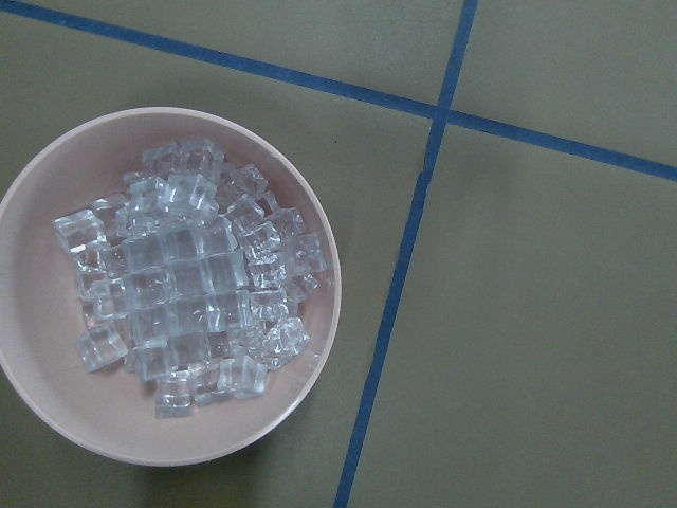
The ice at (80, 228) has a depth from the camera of 31.7 cm.
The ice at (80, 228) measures 2.8 cm across.
